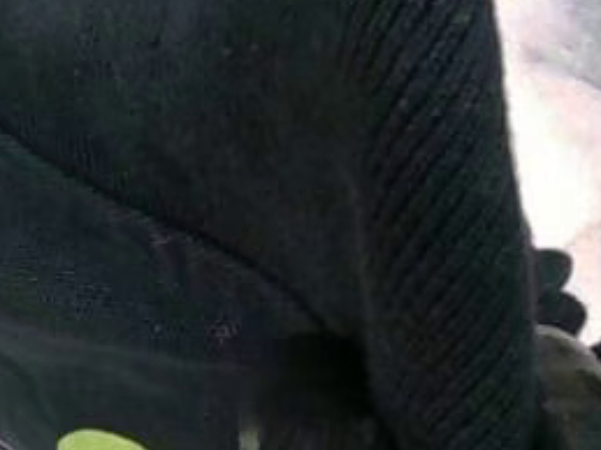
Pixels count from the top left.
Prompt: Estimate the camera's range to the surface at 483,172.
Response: approximately 63 millimetres

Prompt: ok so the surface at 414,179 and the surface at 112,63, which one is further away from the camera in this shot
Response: the surface at 112,63

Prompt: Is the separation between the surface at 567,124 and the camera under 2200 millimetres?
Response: yes

